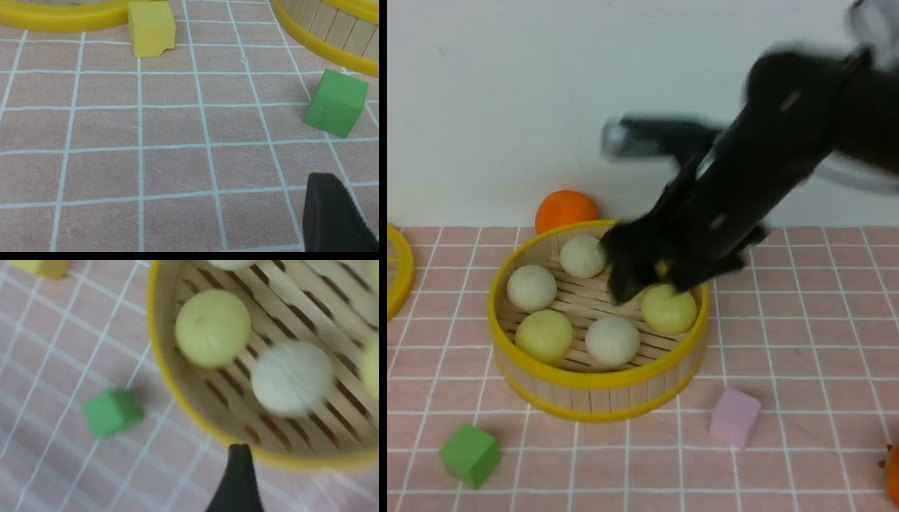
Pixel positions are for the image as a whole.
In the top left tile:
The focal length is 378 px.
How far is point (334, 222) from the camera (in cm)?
8.9
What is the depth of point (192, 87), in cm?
33.9
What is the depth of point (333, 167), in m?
0.304
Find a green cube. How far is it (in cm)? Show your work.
Location: (338, 103)
Opposite edges: (327, 132), (348, 75)
Span in the image = √((348 − 327)² + (132 − 75)²) = 61 px
Actual span ≈ 5.1 cm
Distance from the camera = focal length × actual span ÷ span in the image = 378 × 5.1 ÷ 61 = 31.6 cm
